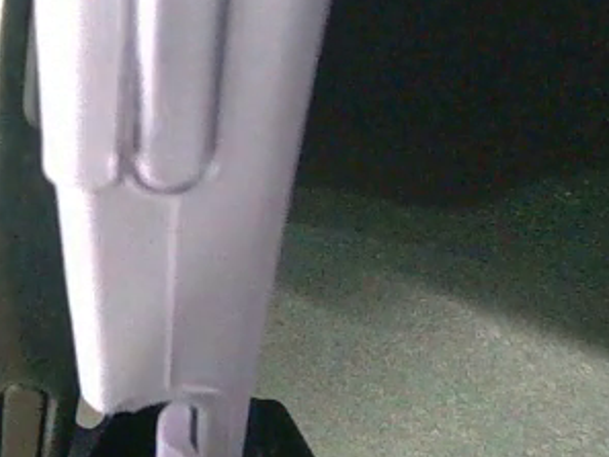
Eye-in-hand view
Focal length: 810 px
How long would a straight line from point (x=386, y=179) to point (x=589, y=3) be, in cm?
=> around 3.3 centimeters
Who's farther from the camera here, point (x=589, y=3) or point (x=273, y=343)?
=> point (x=273, y=343)
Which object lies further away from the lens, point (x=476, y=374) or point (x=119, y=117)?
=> point (x=476, y=374)
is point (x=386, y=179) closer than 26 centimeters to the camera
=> yes
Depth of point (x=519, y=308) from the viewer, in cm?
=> around 10.2 centimeters
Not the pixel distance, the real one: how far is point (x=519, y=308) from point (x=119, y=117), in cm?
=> around 6.6 centimeters
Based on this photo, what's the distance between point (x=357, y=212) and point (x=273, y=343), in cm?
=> around 3.4 centimeters
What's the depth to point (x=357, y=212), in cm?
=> around 11.0 centimeters
